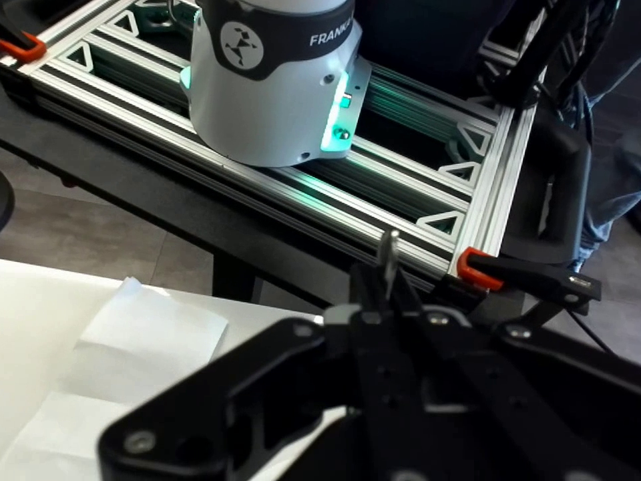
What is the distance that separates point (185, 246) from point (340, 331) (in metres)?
1.367

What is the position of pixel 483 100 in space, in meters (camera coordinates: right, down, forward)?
(0.185, -0.161, 0.578)

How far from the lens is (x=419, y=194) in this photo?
47.2 cm

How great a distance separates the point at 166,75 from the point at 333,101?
0.189 meters

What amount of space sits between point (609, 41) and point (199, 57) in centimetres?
114.6

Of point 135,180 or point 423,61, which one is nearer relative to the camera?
point 135,180

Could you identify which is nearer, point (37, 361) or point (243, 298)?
point (37, 361)

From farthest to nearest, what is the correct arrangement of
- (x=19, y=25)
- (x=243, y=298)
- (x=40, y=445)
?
(x=243, y=298)
(x=19, y=25)
(x=40, y=445)

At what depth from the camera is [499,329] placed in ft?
0.412

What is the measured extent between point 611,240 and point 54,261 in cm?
180.4

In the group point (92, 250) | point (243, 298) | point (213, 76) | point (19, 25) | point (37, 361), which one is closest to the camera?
point (37, 361)

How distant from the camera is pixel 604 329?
1545 mm

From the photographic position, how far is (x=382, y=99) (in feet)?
1.867

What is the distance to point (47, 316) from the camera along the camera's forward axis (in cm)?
32.2

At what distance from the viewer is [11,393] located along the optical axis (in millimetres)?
290

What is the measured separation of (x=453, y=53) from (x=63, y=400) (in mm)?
497

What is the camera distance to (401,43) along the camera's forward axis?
1.819ft

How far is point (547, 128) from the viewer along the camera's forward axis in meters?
0.574

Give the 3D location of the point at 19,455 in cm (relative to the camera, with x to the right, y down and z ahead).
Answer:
(-17.4, 12.4, 27.0)

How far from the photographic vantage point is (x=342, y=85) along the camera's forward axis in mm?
418

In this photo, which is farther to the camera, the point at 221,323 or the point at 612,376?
the point at 221,323

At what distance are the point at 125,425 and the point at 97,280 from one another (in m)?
0.288

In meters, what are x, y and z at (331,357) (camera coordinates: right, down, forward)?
(0.003, 0.029, 0.121)
